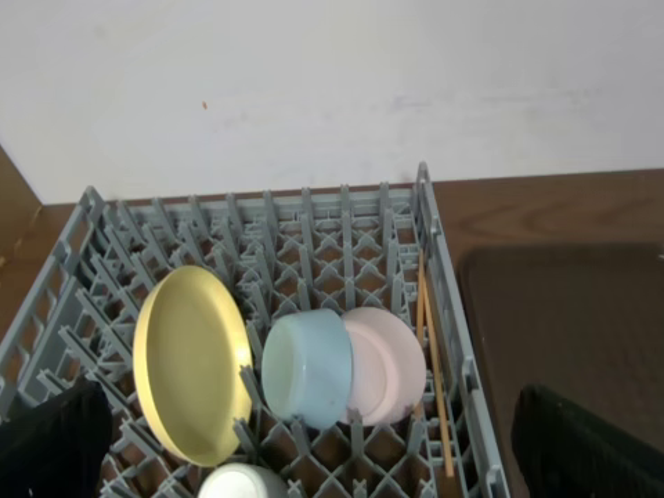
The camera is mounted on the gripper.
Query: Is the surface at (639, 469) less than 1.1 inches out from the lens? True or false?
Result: False
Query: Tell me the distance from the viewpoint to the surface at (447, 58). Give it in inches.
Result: Depth: 23.6 inches.
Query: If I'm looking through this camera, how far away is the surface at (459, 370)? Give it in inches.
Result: Depth: 17.3 inches.
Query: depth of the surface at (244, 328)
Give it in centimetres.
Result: Depth: 50.6 centimetres.
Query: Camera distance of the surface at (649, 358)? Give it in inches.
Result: About 20.2 inches.
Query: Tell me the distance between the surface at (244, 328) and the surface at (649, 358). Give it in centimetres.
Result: About 45.1 centimetres apart.
